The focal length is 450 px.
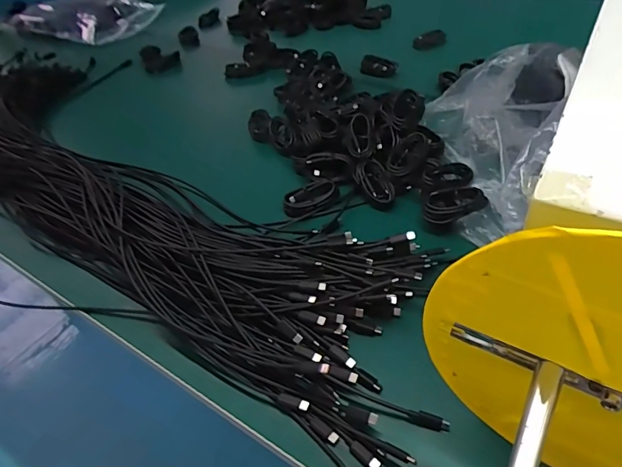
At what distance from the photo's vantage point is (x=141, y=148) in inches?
36.28

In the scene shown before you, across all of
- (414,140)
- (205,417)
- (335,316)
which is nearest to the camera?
(335,316)

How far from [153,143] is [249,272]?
1.873 feet

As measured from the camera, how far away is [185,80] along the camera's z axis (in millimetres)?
986

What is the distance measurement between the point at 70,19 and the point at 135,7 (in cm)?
17.8

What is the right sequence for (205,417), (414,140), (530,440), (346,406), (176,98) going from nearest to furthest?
(530,440) → (346,406) → (414,140) → (176,98) → (205,417)

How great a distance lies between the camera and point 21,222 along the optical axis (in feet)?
2.08

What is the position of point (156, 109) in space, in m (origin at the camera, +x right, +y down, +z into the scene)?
(-0.314, -0.252, 0.940)

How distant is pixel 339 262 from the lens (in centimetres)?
46.7

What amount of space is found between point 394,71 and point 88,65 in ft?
2.09

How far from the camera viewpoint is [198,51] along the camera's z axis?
3.323 ft

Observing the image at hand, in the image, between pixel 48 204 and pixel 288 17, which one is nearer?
pixel 48 204

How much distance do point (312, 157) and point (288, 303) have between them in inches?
9.07

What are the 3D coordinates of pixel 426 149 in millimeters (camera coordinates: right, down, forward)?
(155, -112, 587)

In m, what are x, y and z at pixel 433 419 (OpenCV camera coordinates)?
(0.103, 0.156, 0.369)

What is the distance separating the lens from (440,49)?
2.951 feet

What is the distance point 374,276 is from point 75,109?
0.68 meters

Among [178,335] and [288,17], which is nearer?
[178,335]

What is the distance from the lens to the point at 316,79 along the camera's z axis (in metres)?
0.79

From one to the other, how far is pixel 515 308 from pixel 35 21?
1.34 m

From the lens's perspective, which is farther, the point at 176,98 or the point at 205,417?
the point at 205,417

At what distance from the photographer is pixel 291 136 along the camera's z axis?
0.67 metres

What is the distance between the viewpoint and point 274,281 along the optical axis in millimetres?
466
